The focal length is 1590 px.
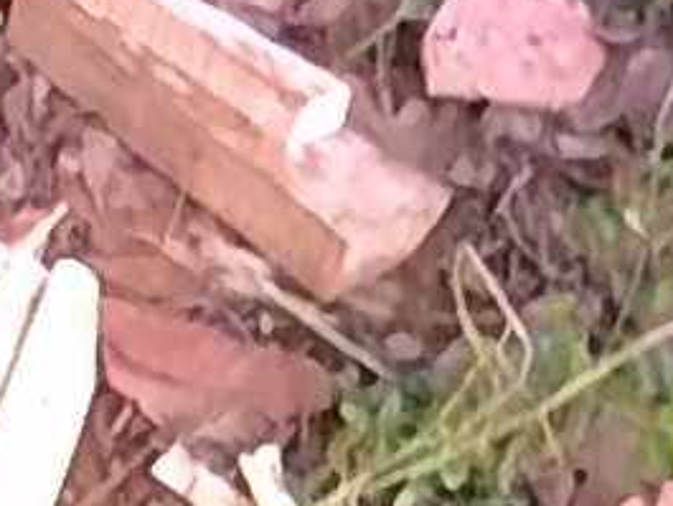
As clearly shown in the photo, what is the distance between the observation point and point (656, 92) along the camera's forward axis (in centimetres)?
82.6

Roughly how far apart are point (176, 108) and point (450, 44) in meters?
0.143

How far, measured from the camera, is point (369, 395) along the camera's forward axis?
700 millimetres

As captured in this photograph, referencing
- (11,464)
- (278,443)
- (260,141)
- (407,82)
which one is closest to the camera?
(11,464)

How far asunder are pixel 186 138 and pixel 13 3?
130 millimetres

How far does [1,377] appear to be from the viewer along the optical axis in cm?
61.8

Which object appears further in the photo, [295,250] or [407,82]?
[407,82]

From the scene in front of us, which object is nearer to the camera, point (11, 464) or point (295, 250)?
point (11, 464)

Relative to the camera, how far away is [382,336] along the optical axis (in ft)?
2.446

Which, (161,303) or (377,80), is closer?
(161,303)

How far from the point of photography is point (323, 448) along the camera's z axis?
0.689 m

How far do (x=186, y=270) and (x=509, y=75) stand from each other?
0.200 meters

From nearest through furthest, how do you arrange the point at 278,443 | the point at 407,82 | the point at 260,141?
1. the point at 278,443
2. the point at 260,141
3. the point at 407,82

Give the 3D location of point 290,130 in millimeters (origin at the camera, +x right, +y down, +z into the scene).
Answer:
(-22, -59, 768)

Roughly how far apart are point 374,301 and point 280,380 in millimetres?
72

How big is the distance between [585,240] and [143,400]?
0.740ft

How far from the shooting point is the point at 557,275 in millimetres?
775

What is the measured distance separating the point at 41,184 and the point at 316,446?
0.647ft

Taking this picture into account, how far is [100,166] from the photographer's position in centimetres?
78.6

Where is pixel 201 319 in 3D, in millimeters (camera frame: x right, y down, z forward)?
(-62, 30, 731)

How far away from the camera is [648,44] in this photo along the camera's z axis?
861 mm

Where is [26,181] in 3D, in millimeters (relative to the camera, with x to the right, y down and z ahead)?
(-152, -35, 773)

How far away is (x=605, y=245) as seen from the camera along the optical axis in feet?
2.510
